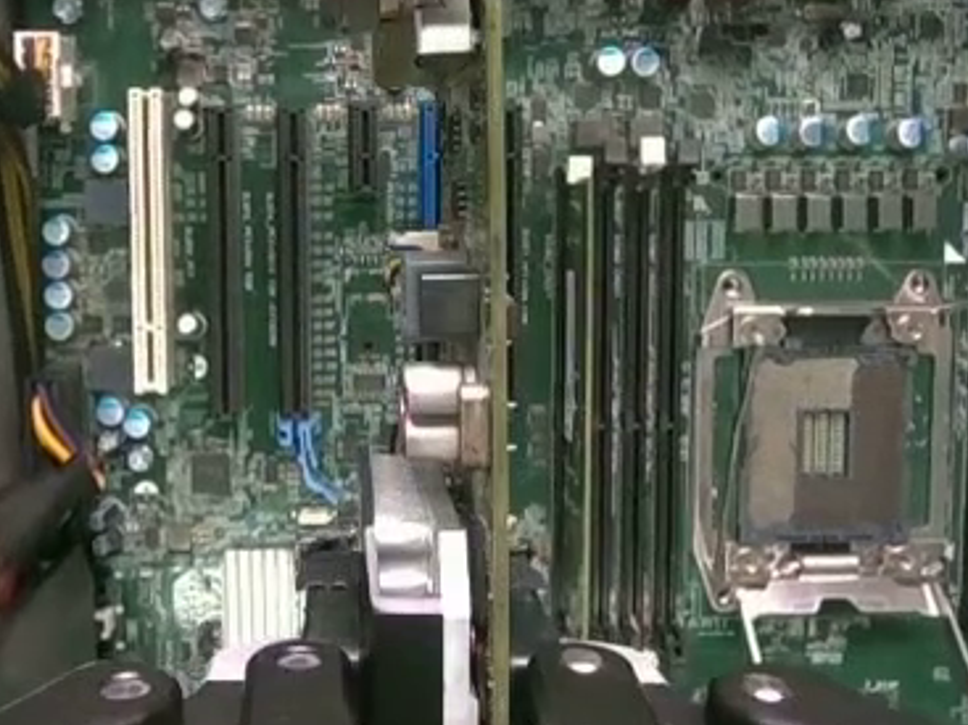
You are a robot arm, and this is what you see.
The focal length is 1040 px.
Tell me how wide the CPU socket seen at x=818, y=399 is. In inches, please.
3.1 inches
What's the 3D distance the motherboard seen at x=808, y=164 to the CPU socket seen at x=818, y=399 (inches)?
2.7 inches
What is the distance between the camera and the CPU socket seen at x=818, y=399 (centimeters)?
30.6 centimeters
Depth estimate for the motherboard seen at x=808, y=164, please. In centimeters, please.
30.4 centimeters
